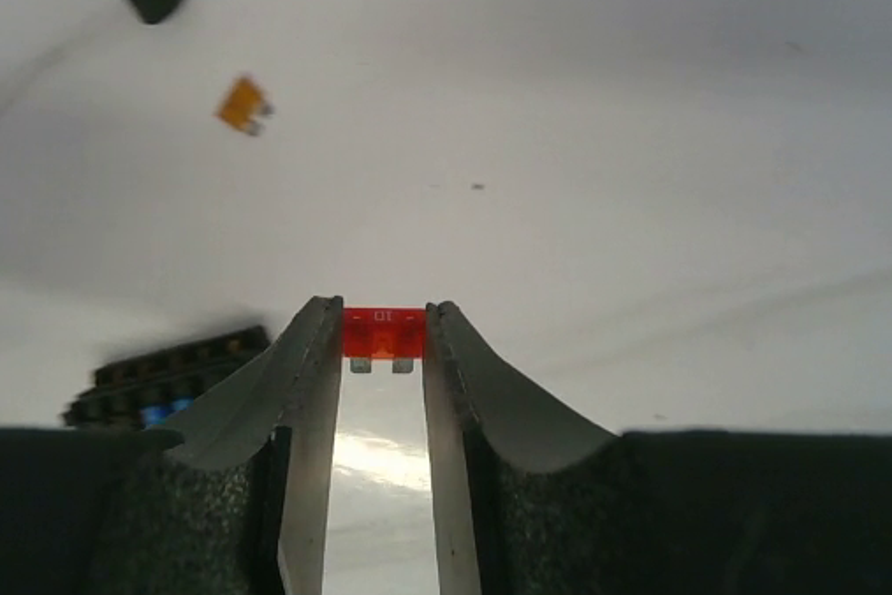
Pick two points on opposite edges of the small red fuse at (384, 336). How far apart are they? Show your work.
True span ≈ 1.1 cm
Opposite edges: (384, 308), (384, 359)
Apparent span = 359 - 308 = 51 px
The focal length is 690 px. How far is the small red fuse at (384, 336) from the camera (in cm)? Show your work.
Depth = focal length × true span / apparent span = 690 × 1.1 / 51 = 14.9 cm
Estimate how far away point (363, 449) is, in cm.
28.0
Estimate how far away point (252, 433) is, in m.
0.077
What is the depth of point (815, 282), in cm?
21.8
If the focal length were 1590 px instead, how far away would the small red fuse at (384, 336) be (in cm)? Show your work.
Depth = focal length × true span / apparent span = 1590 × 1.1 / 51 = 34.3 cm
